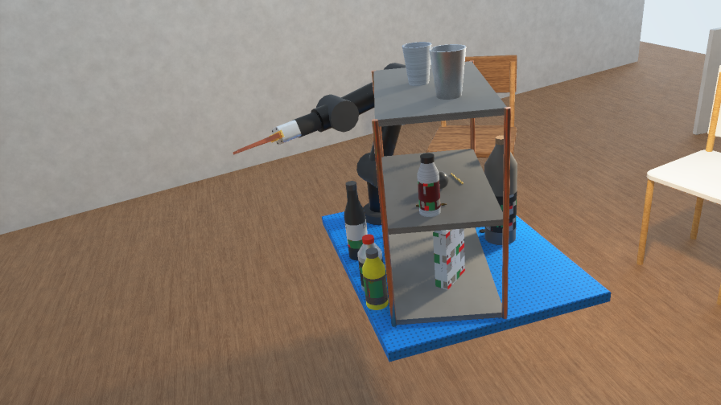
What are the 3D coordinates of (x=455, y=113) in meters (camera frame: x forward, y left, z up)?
(1.097, -0.187, 0.175)

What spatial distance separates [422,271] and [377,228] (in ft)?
1.008

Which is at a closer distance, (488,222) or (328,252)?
(488,222)

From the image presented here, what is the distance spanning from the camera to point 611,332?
7.227 ft

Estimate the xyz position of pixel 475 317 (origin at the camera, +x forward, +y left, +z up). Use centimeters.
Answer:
(131.2, -27.1, -26.9)

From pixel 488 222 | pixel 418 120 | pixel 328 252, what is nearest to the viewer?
pixel 418 120

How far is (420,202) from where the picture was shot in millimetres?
1240

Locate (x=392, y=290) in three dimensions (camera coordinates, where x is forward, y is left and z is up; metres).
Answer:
(1.276, -0.073, -0.201)

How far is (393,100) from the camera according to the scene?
1214mm

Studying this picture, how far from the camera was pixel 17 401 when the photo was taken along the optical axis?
2.193 meters

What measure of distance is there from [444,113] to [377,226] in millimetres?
732

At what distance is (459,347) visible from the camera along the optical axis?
221.3 centimetres

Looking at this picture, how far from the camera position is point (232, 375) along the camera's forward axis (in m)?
2.200

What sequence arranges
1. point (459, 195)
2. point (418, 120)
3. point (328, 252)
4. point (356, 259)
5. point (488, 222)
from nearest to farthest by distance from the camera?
point (418, 120), point (488, 222), point (459, 195), point (356, 259), point (328, 252)

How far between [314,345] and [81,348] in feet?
3.423

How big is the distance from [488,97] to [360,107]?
544 mm

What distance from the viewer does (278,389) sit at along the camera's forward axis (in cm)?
210.8

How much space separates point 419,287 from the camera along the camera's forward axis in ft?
4.687

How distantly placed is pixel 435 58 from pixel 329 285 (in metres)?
1.728

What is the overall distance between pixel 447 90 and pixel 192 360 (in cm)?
168.6

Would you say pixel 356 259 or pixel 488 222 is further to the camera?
pixel 356 259

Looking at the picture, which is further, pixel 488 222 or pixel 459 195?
pixel 459 195

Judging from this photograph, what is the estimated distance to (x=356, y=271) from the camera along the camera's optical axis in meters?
1.554
